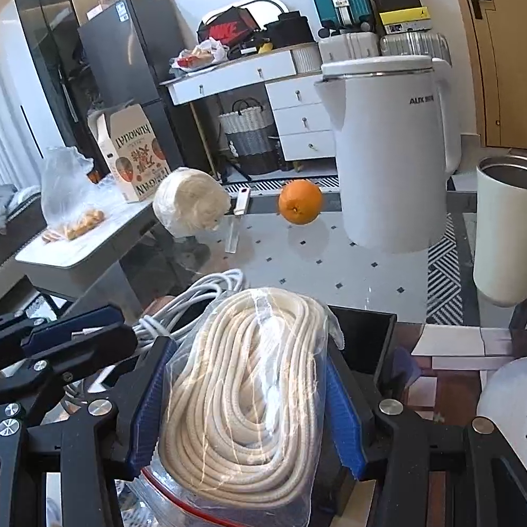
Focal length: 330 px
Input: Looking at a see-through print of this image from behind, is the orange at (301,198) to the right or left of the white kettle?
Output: Right.
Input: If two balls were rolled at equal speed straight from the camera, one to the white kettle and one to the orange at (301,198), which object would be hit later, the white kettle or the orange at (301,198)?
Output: The orange.
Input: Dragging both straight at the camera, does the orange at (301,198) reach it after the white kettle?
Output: Yes.
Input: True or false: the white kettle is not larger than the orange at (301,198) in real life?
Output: False.
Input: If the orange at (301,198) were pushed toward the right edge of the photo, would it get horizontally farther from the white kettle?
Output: No.
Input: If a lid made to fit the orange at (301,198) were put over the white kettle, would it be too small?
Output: Yes.
